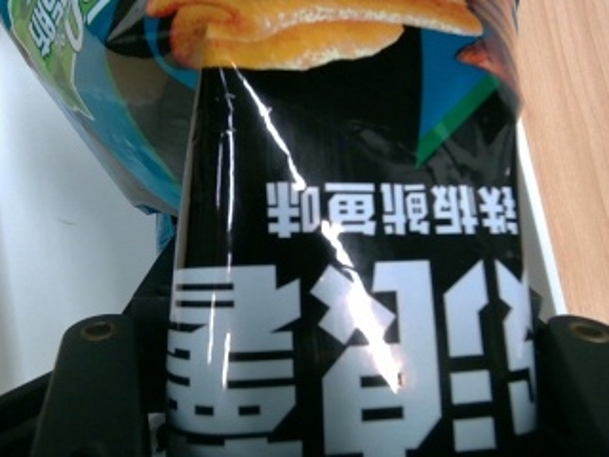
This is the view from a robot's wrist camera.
* **the bag at column 353, row 307 depth (from camera) (mm):** 59
